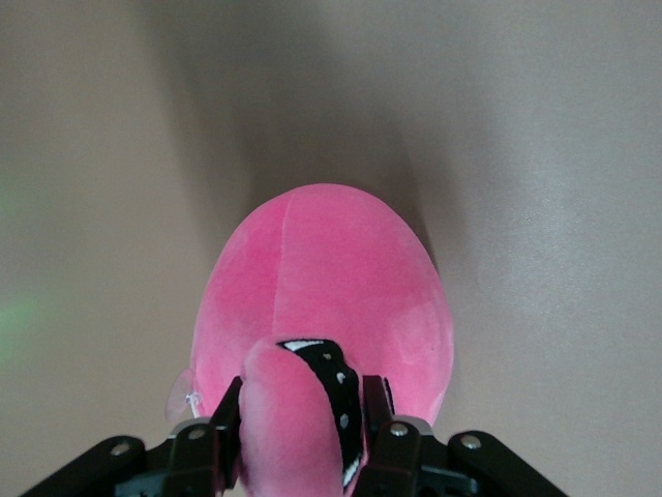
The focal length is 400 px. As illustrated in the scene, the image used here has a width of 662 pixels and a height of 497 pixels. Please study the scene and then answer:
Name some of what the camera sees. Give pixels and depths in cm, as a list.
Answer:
- toy (331, 281): 17.8 cm

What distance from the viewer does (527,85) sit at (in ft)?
0.804

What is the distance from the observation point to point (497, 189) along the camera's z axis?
0.261m

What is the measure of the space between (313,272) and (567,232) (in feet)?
0.572

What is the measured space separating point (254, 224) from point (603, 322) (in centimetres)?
22.8

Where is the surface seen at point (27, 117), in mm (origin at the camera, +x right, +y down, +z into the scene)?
(-289, -125, 374)

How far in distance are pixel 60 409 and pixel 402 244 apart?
44.3cm

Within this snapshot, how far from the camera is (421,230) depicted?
0.281 metres

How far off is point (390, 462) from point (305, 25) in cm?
28.0

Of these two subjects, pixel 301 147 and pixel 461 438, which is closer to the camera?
pixel 461 438

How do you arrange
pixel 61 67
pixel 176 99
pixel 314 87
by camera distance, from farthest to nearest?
1. pixel 61 67
2. pixel 176 99
3. pixel 314 87

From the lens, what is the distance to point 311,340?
5.80 inches

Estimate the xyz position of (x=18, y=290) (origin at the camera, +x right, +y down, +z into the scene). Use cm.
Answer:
(-33.5, 4.3, 42.1)

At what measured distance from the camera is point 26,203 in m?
0.394

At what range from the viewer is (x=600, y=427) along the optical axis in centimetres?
26.7

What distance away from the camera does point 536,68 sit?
0.794ft

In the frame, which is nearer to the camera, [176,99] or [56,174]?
[176,99]

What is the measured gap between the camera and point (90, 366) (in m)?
0.408
